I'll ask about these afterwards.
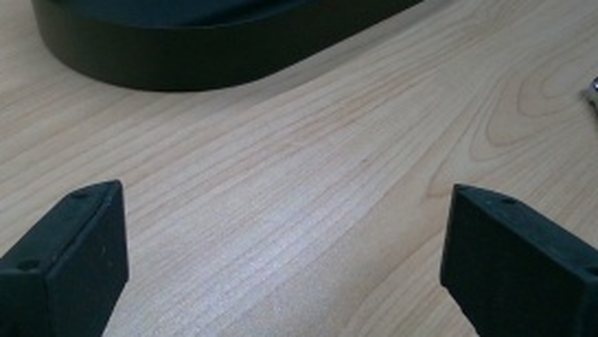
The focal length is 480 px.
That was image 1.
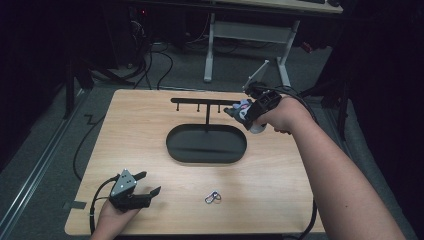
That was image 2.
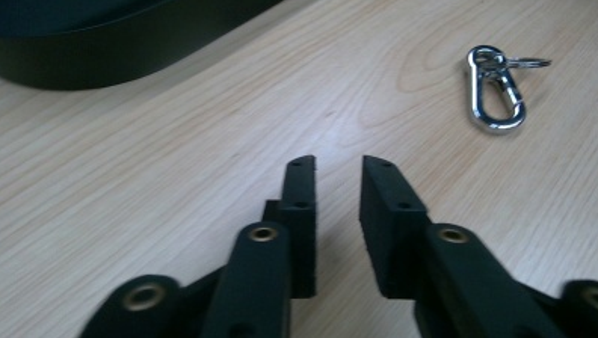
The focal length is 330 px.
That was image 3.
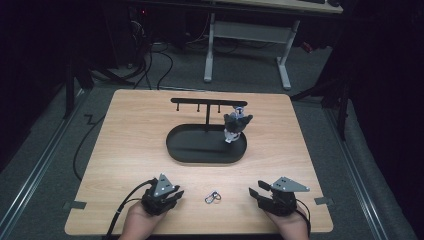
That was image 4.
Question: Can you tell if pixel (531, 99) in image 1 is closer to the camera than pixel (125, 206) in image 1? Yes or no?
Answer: No

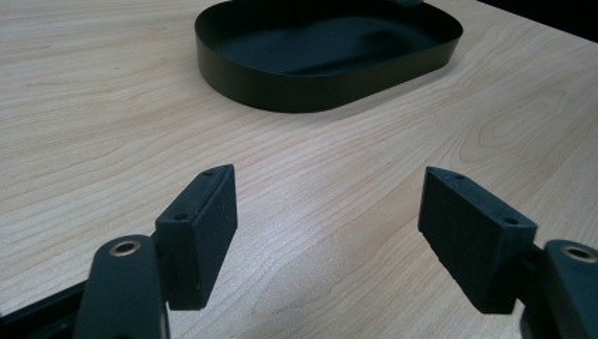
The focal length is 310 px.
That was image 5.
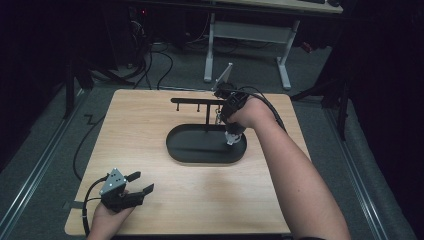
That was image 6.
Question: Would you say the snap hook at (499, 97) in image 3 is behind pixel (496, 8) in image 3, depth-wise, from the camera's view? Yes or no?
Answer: No

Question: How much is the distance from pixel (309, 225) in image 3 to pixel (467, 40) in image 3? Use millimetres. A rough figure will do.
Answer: 157 millimeters

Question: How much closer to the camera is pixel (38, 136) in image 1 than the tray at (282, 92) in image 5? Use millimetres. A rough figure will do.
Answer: 39 millimeters

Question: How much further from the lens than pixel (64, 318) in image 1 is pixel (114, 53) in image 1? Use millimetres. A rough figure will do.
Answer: 130 millimeters

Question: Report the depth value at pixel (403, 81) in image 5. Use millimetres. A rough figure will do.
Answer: 282 millimeters

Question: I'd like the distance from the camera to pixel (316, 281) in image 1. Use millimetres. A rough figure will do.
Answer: 150 millimeters

